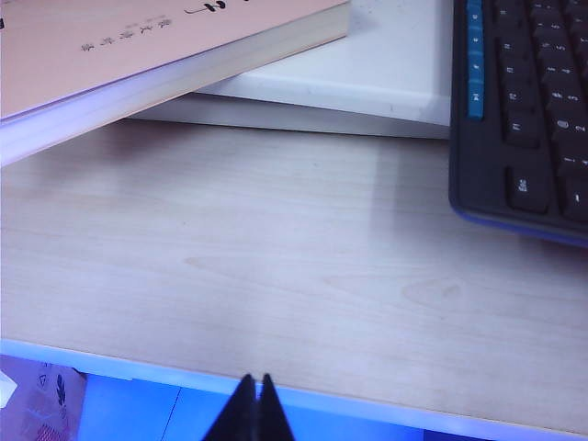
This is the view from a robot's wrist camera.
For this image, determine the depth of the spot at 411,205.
24.6 cm.
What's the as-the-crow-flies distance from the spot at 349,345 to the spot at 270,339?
3.7 cm.
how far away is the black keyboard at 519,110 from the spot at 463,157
3.6 cm.
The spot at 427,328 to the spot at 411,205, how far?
7.7 cm.
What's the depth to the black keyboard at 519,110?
17.8 cm.
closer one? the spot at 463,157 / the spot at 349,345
The spot at 463,157.
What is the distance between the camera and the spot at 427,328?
19.8 cm.
